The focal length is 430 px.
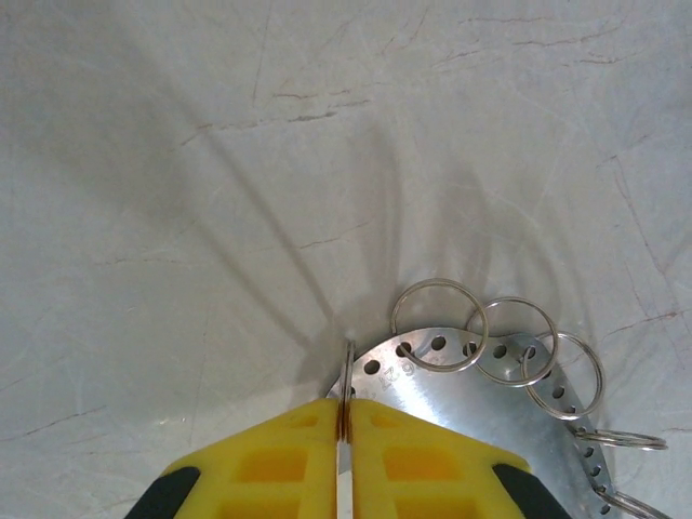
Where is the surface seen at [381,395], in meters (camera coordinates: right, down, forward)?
(0.011, 0.035, 0.111)

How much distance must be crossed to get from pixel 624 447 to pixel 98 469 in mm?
159

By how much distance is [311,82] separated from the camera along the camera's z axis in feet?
0.288

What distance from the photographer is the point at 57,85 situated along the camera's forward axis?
0.077 m

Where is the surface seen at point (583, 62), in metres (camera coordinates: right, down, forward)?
(0.059, -0.048, 0.102)

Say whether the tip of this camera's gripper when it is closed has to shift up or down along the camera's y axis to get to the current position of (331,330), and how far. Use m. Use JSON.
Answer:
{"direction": "up", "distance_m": 0.018}

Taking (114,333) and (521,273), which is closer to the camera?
(114,333)

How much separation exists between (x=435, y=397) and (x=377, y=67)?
0.276 ft

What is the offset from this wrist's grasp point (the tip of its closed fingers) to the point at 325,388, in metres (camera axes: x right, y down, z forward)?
(-0.004, -0.003, 0.014)

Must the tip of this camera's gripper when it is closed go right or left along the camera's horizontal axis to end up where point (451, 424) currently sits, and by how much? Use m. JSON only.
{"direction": "right", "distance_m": 0.031}

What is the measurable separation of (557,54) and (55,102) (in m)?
0.108

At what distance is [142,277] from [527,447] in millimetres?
119

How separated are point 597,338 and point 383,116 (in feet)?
0.306

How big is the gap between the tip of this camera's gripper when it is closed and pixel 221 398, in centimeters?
3.0

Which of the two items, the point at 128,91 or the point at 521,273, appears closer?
the point at 128,91

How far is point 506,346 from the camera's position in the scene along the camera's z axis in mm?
116

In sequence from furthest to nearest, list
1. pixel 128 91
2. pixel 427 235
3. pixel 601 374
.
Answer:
pixel 601 374 > pixel 427 235 > pixel 128 91

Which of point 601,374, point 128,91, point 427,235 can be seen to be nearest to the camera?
point 128,91

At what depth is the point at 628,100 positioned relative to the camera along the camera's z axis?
10.8 cm

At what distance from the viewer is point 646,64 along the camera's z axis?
0.349 ft

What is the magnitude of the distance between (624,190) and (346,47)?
0.085 metres

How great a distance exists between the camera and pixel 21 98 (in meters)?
0.076

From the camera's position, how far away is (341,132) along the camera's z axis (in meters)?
0.092

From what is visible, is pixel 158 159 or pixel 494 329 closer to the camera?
pixel 158 159

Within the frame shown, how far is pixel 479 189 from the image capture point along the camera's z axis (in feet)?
0.340

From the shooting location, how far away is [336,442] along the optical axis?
0.232ft

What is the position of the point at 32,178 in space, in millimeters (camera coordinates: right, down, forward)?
(-58, -16, 80)
